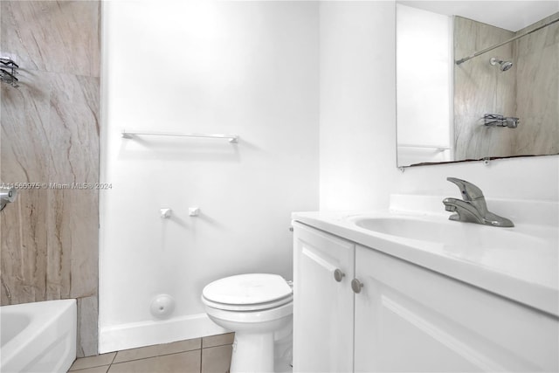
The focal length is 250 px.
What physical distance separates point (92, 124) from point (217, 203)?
0.79 metres

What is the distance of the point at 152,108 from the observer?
1.45m

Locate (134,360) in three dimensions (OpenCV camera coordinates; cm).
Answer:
(-75, 90, 130)

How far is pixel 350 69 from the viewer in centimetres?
141

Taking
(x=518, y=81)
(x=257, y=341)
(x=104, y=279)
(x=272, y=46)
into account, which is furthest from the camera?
(x=272, y=46)

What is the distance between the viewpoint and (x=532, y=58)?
67 centimetres

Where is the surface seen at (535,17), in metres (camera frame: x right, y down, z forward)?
(0.68, -0.45, 0.67)

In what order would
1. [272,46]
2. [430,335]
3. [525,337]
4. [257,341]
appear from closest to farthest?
1. [525,337]
2. [430,335]
3. [257,341]
4. [272,46]

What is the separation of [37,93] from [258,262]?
1494mm

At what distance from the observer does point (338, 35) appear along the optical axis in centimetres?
153

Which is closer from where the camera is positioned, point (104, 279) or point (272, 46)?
point (104, 279)

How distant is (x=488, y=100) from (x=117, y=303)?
188cm

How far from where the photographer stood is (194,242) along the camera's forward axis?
1.51m

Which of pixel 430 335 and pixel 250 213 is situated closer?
pixel 430 335

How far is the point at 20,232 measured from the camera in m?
1.26

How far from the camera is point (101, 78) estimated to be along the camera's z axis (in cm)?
138

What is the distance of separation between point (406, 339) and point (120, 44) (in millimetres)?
1811

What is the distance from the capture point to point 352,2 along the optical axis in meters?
1.40

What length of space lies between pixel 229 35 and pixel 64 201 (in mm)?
1339

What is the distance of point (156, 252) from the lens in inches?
57.1

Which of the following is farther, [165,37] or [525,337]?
[165,37]

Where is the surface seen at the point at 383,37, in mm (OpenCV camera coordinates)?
(485, -690, 1170)

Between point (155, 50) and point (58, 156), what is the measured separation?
30.6 inches
